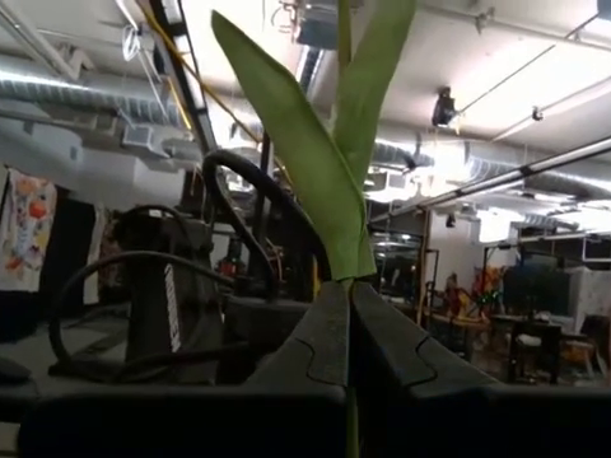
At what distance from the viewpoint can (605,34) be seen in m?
2.864

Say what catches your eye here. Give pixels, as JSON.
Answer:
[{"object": "leafy stem", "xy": [318, 167]}]

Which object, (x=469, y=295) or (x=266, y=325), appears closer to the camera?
(x=266, y=325)

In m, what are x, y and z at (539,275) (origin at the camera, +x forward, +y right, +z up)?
(4.288, 2.448, -0.488)

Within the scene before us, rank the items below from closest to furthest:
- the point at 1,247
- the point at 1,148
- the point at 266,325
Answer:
the point at 266,325, the point at 1,247, the point at 1,148

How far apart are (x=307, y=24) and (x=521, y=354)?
3.832 metres

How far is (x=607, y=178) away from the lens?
4.697 m

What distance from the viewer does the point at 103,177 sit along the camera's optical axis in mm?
5400

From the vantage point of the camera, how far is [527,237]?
17.507ft

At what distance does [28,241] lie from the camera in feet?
13.590

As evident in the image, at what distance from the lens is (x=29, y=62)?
4278mm

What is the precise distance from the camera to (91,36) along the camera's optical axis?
3.763 metres

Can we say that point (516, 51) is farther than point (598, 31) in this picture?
Yes

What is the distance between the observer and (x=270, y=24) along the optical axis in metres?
3.159

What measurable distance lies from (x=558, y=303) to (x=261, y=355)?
4652 millimetres

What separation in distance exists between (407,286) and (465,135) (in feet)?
6.719

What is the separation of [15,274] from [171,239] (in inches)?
175.05

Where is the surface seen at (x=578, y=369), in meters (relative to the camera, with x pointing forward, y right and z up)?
(4.282, 2.874, -1.482)
